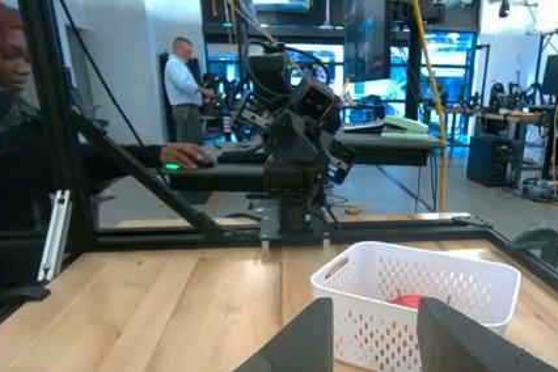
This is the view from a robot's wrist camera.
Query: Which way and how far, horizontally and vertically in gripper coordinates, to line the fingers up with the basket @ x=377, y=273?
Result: 3.6 centimetres right; 17.4 centimetres down
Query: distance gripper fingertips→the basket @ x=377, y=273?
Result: ~43.3 centimetres
